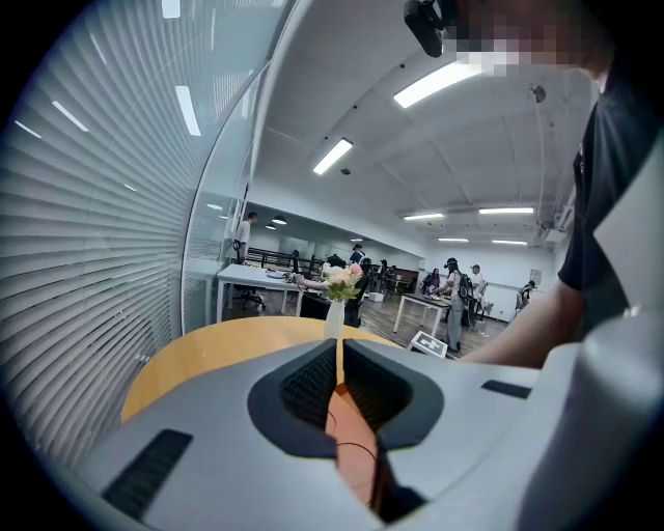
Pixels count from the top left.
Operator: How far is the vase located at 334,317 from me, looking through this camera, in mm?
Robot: Somewhere near 586 mm.
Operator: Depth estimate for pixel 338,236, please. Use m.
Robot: Looks like 5.370 m.
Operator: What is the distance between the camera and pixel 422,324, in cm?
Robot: Roughly 341.5 cm.
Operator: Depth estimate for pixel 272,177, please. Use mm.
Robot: Roughly 3535 mm.
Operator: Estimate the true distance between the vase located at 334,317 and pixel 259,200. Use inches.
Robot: About 152.2 in apart.
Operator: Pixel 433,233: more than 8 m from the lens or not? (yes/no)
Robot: no
